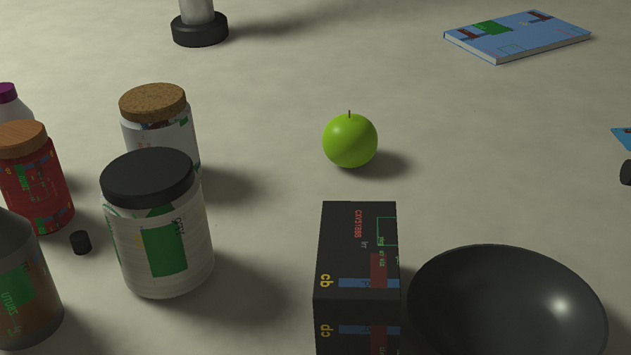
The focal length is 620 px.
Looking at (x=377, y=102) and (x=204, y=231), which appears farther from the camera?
(x=377, y=102)

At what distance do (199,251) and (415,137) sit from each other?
349 mm

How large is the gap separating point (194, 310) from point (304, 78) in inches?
19.28

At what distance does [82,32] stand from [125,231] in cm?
77.2

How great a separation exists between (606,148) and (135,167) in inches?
21.85

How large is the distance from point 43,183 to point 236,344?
0.888 feet

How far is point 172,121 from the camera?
673mm

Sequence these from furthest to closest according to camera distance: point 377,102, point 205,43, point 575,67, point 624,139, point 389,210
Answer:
point 205,43
point 575,67
point 377,102
point 624,139
point 389,210

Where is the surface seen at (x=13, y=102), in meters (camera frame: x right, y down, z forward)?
(-0.337, -0.084, 0.696)

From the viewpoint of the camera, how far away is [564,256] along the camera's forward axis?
605mm

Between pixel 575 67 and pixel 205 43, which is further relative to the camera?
pixel 205 43

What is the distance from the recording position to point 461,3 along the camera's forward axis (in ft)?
3.97

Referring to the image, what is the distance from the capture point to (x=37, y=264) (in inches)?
20.61

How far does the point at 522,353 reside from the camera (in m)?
0.51

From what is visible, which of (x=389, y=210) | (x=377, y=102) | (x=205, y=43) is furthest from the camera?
(x=205, y=43)

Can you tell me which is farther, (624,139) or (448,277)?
(624,139)

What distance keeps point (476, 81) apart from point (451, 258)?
43.5 cm

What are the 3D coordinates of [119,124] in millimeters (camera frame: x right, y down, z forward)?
(-273, -74, 870)

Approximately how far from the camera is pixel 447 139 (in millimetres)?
795

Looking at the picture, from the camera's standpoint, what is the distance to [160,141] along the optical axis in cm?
67.4

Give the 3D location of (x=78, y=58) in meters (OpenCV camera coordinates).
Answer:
(-0.408, -0.205, 1.074)

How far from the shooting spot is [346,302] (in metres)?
0.47

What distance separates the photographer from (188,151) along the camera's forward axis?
2.306 feet
